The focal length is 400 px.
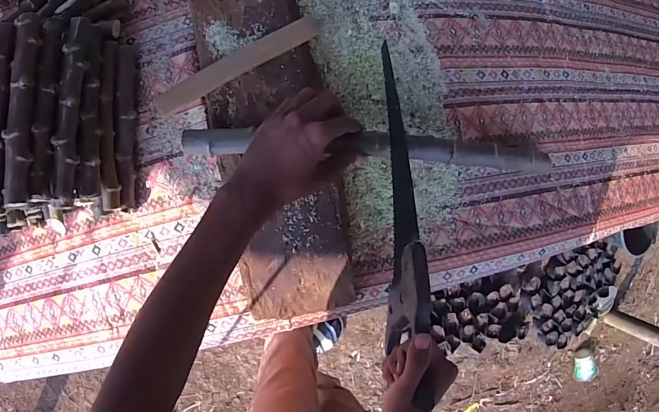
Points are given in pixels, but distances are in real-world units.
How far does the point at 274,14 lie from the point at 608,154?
0.542 metres

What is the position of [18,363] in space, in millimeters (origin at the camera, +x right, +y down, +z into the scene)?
(-453, 216, 408)

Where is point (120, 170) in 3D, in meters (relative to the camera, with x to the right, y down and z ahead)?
(-0.240, -0.048, 0.413)

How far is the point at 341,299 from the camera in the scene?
450 millimetres

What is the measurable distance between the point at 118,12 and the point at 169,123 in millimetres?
180

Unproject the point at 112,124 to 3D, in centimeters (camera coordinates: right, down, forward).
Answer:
(-24.6, -10.2, 40.1)

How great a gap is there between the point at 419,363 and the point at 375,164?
0.776ft

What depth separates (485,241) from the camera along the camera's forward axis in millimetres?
494

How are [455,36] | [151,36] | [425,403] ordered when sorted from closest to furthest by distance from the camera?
[425,403]
[151,36]
[455,36]

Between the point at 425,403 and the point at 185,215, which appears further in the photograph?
the point at 185,215

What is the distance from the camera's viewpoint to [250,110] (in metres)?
0.430

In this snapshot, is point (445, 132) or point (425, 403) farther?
point (445, 132)

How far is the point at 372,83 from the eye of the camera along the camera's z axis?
462 millimetres

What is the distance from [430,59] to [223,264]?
362mm

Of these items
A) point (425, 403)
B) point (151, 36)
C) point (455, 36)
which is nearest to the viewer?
point (425, 403)

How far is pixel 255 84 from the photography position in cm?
42.9

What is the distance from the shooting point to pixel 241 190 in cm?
35.6

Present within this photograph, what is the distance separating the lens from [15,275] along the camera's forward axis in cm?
41.8

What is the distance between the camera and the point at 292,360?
2.302 feet

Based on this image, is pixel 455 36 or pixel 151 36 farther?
pixel 455 36

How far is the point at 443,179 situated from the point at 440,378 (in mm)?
250

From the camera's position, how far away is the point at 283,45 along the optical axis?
0.429 m

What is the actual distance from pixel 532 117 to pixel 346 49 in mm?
275
